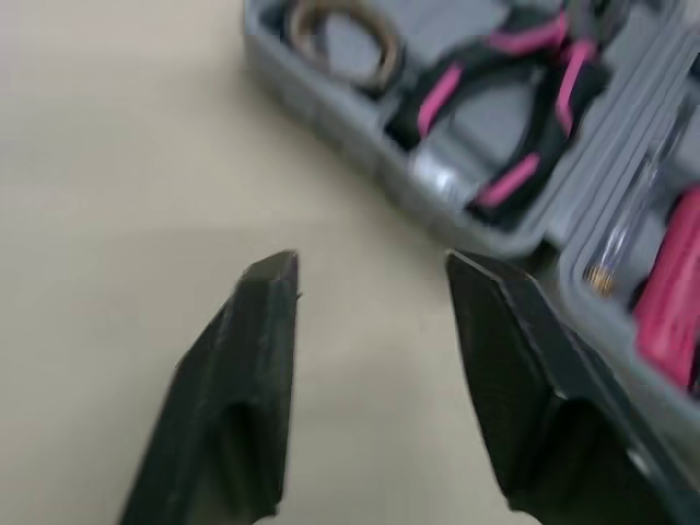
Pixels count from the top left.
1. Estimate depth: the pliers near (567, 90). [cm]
About 17.5 centimeters.
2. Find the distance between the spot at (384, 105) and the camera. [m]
It's roughly 0.150 meters from the lens.
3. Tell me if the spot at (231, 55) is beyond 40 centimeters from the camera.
No.
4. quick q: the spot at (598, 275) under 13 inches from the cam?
Yes.
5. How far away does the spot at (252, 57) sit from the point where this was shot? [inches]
I'd estimate 6.0 inches.
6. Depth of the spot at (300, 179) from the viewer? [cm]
Approximately 14.4 centimeters.
